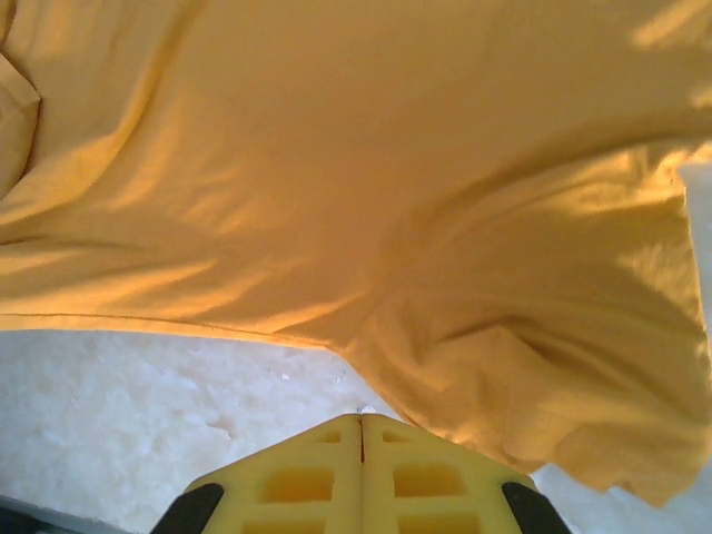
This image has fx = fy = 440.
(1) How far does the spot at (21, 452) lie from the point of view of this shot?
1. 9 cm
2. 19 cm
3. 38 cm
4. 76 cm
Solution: 3
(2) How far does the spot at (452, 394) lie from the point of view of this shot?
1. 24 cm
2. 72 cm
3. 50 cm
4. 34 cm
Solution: 1
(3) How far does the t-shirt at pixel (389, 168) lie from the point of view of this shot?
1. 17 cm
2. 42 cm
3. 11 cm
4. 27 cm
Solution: 4
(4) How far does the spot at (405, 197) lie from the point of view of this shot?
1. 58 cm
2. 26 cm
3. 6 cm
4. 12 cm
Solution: 2
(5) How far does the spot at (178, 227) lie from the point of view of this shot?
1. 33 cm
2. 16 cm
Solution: 1
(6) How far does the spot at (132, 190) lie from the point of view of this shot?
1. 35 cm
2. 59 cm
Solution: 1
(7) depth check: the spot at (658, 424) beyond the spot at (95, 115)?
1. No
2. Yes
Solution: 1
